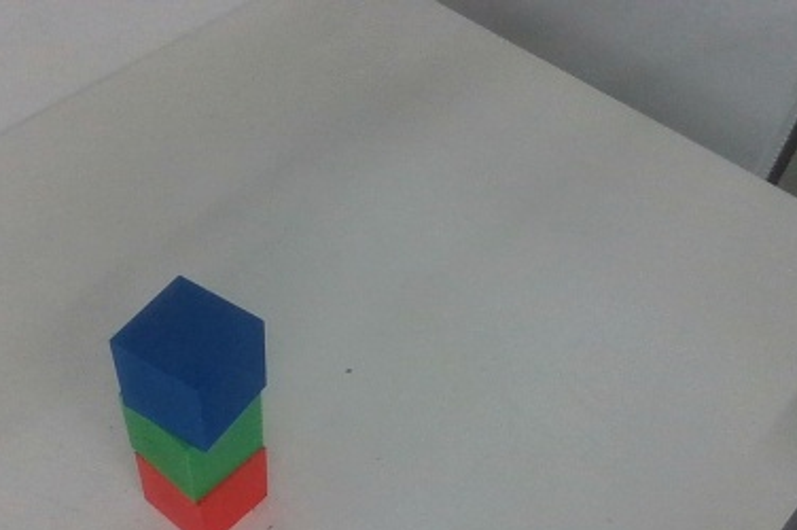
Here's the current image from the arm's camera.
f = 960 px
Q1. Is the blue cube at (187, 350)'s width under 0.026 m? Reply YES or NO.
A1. NO

